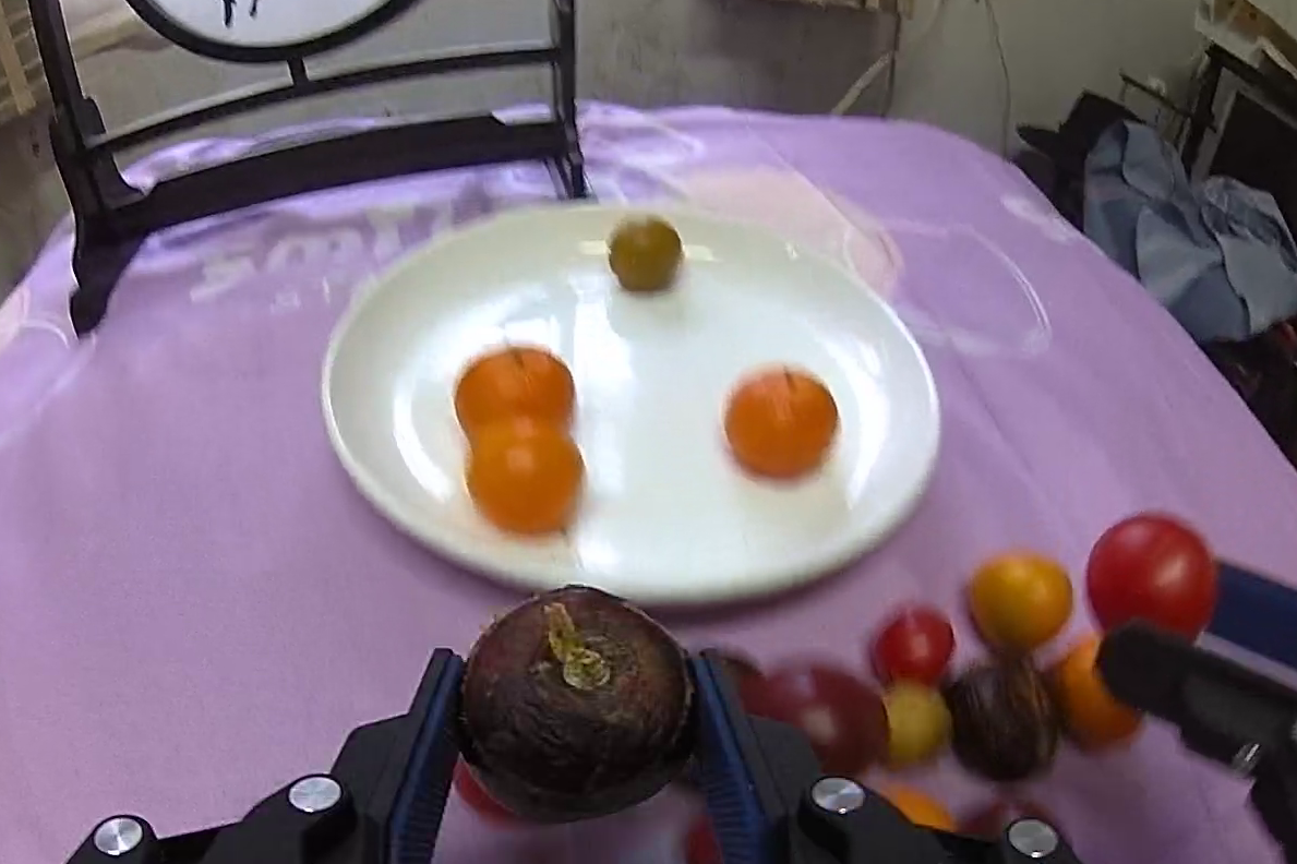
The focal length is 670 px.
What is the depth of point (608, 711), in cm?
10.4
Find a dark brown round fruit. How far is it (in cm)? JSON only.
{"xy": [574, 688], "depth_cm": 10.6}
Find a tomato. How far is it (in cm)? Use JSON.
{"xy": [913, 649], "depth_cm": 19.3}
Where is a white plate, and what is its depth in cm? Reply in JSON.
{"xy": [671, 520], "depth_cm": 24.2}
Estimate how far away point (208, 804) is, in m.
0.18
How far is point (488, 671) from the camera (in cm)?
11.0
